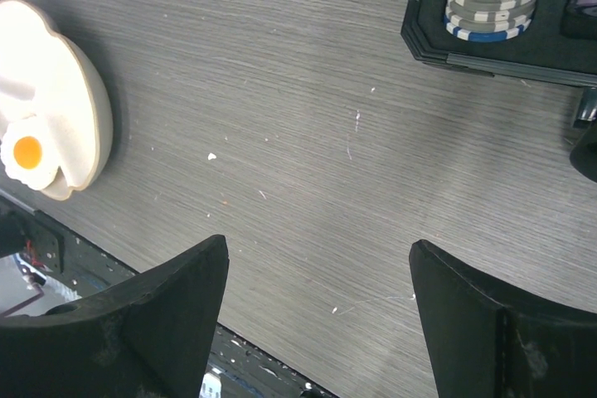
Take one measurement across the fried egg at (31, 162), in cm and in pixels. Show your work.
True size ≈ 8.7 cm
Edge pixels: (17, 121), (41, 189)
Apparent size = √((41 - 17)² + (189 - 121)²) = 72 px
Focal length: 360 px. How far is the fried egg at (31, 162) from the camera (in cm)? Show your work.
Distance from the camera = focal length · true size / apparent size = 360 · 8.7 / 72 = 43.5 cm
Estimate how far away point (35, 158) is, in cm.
42.9
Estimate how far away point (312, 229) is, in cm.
31.6
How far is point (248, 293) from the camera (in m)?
0.376
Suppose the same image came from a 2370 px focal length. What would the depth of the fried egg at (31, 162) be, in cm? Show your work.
Distance from the camera = focal length · true size / apparent size = 2370 · 8.7 / 72 = 286.4 cm
